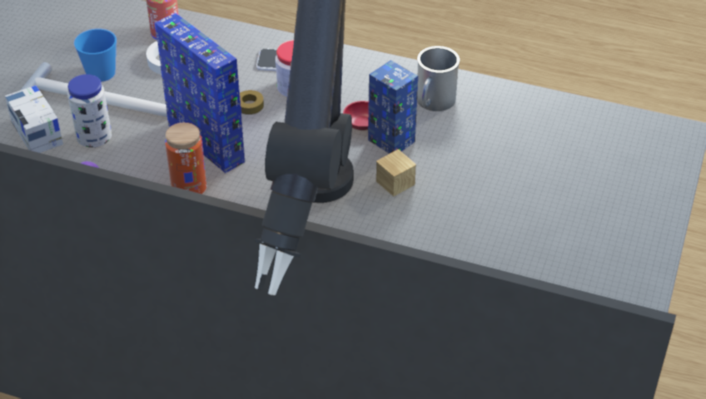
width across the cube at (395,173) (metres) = 0.08
